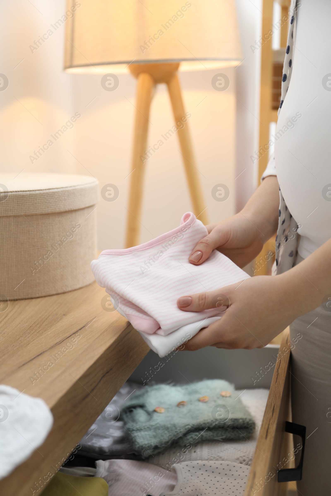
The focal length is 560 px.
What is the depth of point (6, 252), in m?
0.824
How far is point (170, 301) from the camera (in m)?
0.670
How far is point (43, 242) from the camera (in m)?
0.840
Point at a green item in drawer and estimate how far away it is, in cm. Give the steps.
Location: (185, 415)
Opposite edges: (125, 421), (246, 409)
Apparent span = √((246 - 125)² + (421 - 409)²) = 122 px
True span ≈ 18.1 cm
Depth = focal length · true span / apparent span = 560 · 18.1 / 122 = 83.1 cm
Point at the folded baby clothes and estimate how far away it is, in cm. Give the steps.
Location: (163, 278)
Opposite edges: (107, 291), (232, 263)
Apparent span = √((232 - 107)² + (291 - 263)²) = 128 px
True span ≈ 15.9 cm
Depth = focal length · true span / apparent span = 560 · 15.9 / 128 = 69.6 cm
